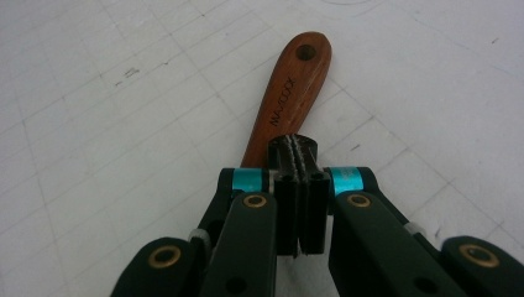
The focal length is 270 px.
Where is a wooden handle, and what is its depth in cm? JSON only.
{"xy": [297, 78], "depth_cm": 10.3}
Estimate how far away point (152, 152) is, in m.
0.125
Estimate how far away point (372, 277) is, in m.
0.051
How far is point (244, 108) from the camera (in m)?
0.129
